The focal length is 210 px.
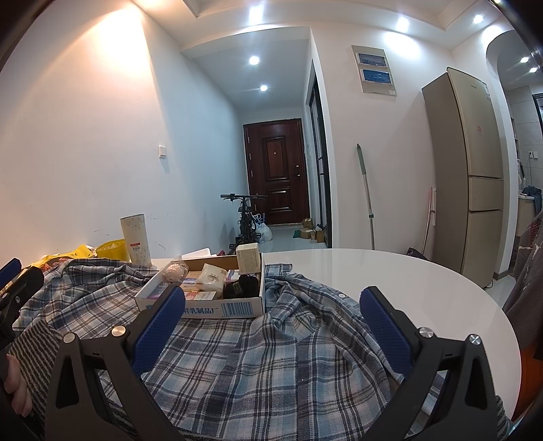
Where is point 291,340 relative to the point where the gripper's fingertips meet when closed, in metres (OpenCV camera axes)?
(0.025, 0.112, 0.112)

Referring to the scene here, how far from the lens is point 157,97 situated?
46.54 inches

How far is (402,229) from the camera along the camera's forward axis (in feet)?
4.847

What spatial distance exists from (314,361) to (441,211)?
1.801 metres

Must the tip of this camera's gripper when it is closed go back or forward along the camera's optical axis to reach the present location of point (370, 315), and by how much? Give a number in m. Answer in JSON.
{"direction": "back", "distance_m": 0.042}

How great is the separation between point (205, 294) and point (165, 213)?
1260 mm

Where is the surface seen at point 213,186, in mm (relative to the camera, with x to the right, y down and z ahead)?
(-678, -483, 2393)

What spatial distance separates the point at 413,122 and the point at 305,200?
2984 millimetres

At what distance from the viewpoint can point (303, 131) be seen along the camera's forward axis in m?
3.815

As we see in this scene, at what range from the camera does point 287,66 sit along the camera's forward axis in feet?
6.750

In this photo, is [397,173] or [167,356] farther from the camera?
[397,173]

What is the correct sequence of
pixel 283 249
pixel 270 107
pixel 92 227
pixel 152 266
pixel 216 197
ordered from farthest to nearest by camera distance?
1. pixel 270 107
2. pixel 283 249
3. pixel 216 197
4. pixel 92 227
5. pixel 152 266

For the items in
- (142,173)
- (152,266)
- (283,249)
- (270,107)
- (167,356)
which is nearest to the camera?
(167,356)

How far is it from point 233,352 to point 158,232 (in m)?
1.300

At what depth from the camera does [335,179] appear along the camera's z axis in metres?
1.484

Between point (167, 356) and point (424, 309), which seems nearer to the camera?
point (167, 356)

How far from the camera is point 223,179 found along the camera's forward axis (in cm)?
276.5

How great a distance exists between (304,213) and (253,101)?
95.34 inches

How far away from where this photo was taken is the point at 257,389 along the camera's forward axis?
16.9 cm

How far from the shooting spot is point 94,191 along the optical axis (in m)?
0.736

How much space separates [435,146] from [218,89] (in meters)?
2.820

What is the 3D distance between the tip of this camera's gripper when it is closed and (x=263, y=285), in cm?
21.6

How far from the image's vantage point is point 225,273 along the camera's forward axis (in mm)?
426

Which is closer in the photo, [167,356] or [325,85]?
[167,356]

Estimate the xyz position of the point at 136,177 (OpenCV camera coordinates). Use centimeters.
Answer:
(-82.8, -30.0, 106.9)

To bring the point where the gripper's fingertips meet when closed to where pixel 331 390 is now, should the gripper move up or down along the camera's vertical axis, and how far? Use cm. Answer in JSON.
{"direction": "down", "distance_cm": 13.6}

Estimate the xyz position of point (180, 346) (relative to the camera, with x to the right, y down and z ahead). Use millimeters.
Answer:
(-131, 173, 245)
